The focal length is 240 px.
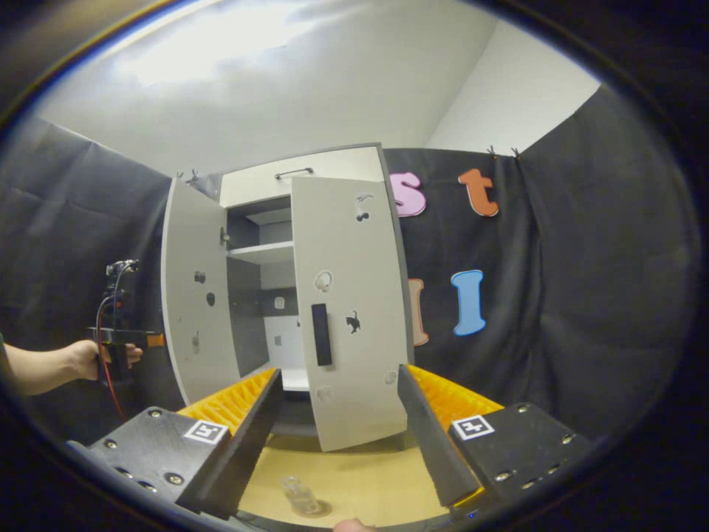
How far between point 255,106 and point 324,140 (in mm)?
931

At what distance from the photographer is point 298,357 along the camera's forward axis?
853 mm

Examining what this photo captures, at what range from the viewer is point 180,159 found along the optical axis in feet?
6.031

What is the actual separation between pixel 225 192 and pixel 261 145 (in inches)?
79.99

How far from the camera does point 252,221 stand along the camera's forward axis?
0.830 meters

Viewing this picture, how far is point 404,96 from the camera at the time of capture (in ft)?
5.616

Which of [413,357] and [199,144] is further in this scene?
[199,144]

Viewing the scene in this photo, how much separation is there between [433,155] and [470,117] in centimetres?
115.1

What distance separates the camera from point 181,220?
1.374ft

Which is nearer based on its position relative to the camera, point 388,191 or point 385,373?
point 385,373

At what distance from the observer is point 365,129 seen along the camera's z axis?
2.207 metres

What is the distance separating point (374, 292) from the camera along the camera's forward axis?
1.818ft

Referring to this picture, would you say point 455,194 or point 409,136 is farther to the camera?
point 409,136

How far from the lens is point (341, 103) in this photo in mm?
1759

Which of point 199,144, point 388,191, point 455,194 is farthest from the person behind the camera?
point 199,144

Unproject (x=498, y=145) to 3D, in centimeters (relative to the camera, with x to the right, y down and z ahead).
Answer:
(104.0, -97.1, 125.7)

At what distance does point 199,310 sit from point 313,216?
37.0 cm

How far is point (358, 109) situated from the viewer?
1.881m

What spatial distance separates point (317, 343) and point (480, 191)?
1082mm

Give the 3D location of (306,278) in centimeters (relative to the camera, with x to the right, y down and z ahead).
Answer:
(-10.0, 3.0, 48.1)

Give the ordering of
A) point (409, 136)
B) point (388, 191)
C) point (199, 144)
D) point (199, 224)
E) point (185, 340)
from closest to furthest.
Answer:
point (185, 340) < point (199, 224) < point (388, 191) < point (199, 144) < point (409, 136)

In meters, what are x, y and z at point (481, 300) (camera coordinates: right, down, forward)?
(0.569, 0.168, 0.936)

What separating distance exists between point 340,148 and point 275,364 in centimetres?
92.5
